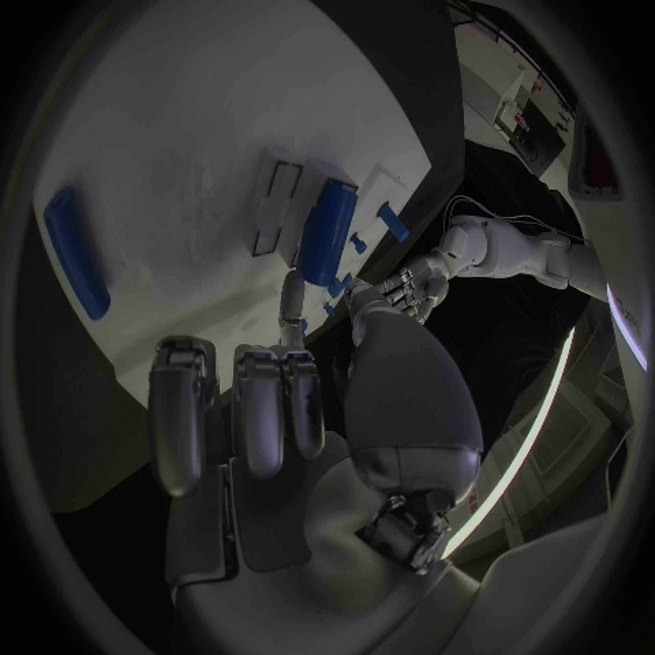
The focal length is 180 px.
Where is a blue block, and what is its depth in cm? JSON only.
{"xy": [328, 232], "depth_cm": 11.5}
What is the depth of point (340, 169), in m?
0.12
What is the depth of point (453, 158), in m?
0.26
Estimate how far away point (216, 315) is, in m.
0.14
